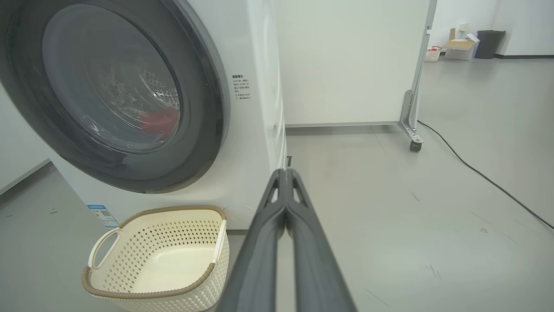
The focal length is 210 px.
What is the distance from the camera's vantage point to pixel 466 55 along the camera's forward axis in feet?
7.356

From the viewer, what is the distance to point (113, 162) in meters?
0.471

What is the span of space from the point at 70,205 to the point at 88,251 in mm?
329

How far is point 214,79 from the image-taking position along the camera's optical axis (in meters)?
0.338

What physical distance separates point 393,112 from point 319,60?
428 mm

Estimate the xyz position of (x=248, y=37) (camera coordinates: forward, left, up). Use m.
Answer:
(0.335, 0.043, 0.184)

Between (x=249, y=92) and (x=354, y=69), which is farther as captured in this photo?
(x=354, y=69)

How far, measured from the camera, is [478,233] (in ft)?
1.847

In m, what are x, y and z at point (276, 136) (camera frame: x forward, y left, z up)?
(0.544, -0.002, 0.047)

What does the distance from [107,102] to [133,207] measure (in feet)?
0.932

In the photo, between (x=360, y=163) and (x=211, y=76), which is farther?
(x=360, y=163)

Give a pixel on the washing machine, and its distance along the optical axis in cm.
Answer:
(259, 108), 39.8 cm

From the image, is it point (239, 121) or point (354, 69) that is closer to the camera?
point (239, 121)

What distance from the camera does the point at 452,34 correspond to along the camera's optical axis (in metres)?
2.351

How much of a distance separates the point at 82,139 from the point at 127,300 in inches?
13.72

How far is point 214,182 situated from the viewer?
51.1cm

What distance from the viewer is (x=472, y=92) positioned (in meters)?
1.441

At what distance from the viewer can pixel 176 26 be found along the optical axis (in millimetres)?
300
